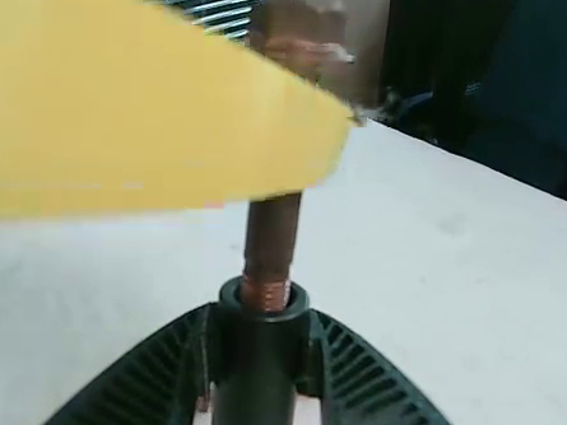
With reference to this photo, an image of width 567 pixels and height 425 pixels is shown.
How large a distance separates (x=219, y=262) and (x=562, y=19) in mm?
339

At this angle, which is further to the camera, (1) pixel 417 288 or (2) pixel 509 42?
(2) pixel 509 42

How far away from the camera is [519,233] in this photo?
414 mm

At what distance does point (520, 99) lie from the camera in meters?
0.492

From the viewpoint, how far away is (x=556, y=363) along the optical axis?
1.009ft

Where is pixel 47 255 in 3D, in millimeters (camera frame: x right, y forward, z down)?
(-133, 324, 24)

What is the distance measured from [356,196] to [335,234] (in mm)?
57

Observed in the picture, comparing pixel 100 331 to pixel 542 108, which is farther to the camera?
pixel 542 108

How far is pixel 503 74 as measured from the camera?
0.496 meters

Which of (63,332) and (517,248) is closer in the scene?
(63,332)

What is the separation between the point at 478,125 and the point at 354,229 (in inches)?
7.92

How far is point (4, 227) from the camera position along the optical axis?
340 mm

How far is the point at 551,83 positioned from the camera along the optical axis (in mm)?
477

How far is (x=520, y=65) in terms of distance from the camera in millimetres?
487

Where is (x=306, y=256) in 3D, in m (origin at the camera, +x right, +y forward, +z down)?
(0.014, 0.357, 0.027)

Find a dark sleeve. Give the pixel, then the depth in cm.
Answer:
[256,373], 12.3 cm

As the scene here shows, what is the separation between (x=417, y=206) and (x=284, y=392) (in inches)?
12.53

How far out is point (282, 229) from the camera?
0.384 ft
